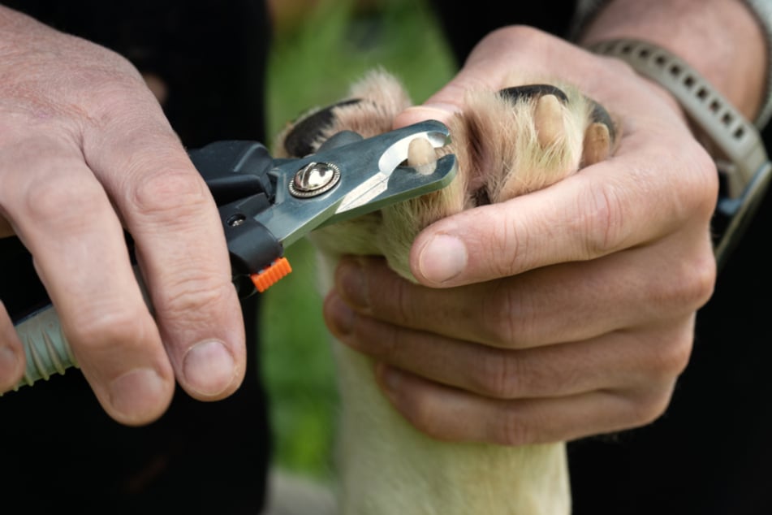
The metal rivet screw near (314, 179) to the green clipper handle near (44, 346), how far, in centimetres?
Approximately 7.3 centimetres.
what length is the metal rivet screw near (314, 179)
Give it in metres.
It measures roughly 0.012 metres.
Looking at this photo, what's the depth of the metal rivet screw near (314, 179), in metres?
Maybe 0.311 metres.
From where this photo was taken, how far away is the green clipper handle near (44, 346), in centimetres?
Depth: 27.9 centimetres.
